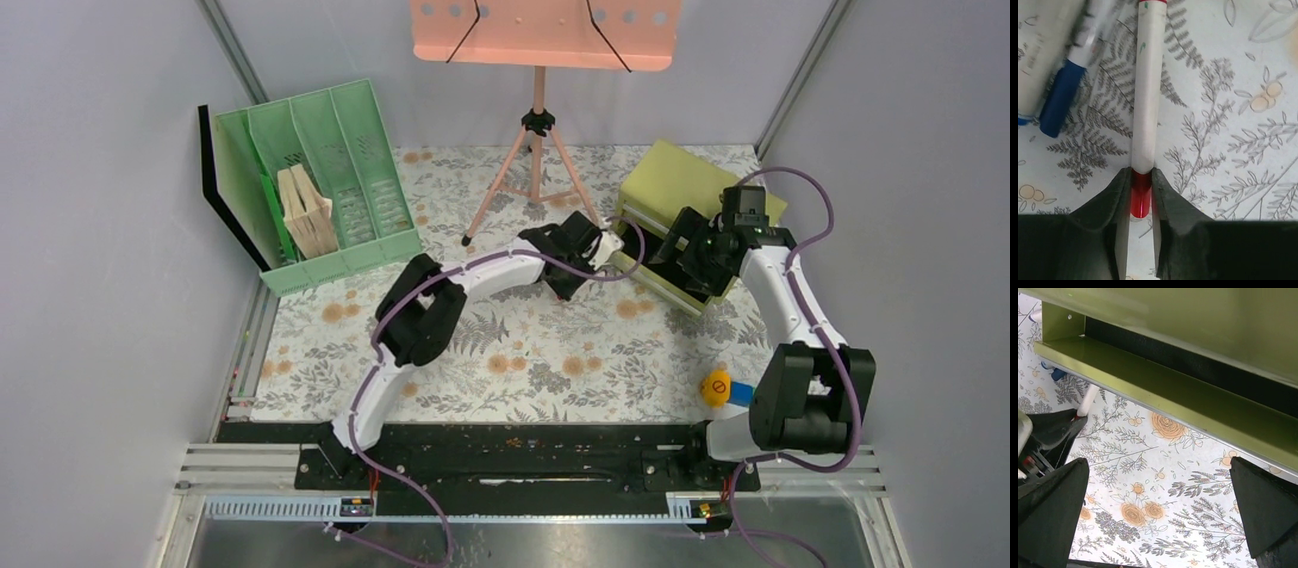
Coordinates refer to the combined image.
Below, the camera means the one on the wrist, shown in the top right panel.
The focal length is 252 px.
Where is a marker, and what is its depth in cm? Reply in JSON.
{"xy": [1148, 88], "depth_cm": 12.9}
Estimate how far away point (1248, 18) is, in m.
0.122
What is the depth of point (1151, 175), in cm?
13.4
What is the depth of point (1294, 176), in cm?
14.9
